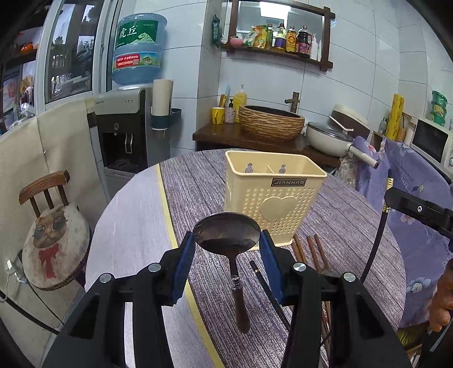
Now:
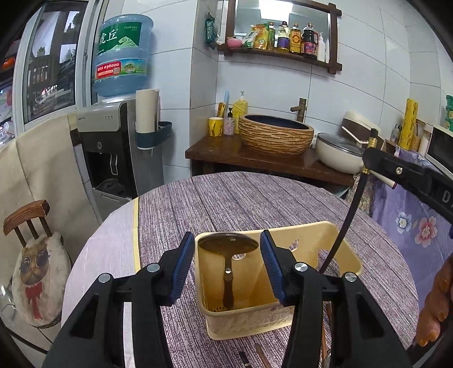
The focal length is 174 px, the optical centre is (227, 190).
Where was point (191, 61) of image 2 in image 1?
[200, 57]
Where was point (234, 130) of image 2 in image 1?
[234, 119]
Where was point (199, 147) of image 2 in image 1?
[204, 131]
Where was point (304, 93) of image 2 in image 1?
[297, 87]
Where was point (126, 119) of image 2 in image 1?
[144, 103]
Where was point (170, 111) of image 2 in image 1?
[179, 99]
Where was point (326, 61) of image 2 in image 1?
[318, 60]
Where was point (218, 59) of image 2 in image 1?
[221, 55]
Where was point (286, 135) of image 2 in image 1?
[280, 121]
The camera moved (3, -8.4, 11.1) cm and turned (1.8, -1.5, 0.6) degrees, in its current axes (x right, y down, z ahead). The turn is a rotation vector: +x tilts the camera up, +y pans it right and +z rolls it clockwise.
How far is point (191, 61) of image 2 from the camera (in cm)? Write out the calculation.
Match in image 1: (200, 57)
Lens distortion: too large to triangulate
Depth by eye ≈ 58.5 cm
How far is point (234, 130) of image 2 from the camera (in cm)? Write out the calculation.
Match in image 1: (234, 119)
Lens distortion: small
Corrected for the turn = (234, 119) rotated by (-1.8, 1.5, -0.6) degrees = (238, 125)
Parallax in y = 125 − 130 = -5 px, too small to triangulate
Depth by eye ≈ 98.1 cm
